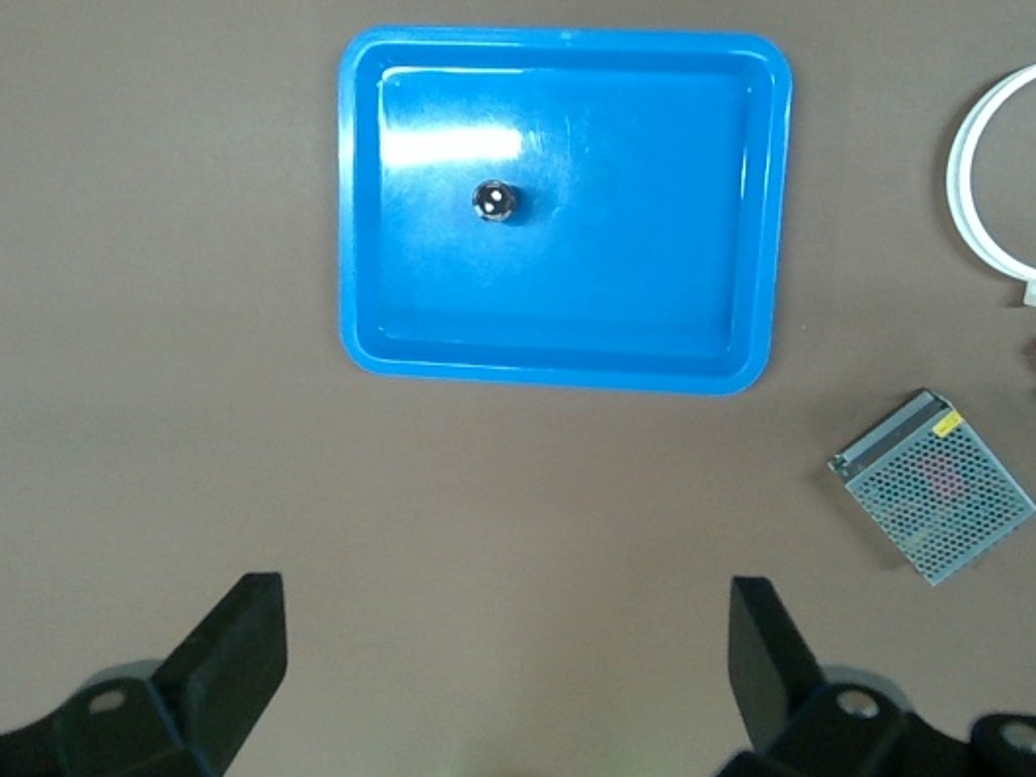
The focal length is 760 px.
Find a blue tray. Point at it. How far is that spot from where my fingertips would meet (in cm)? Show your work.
Where the fingertips would meet: at (506, 618), depth ≈ 16.4 cm
Blue tray: at (633, 147), depth ≈ 58.1 cm
Ahead = object depth - fingertip depth = 58.1 - 16.4 = 41.7 cm
Right of the fingertips ≈ 7.1 cm
Down from the fingertips ≈ -20.4 cm
Straight-line distance = √(ahead² + right² + down²) = √(41.7² + 7.1² + (-20.4)²) = 47.0 cm
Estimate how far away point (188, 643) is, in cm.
12.1
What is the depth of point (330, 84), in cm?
59.1
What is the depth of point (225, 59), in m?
0.59
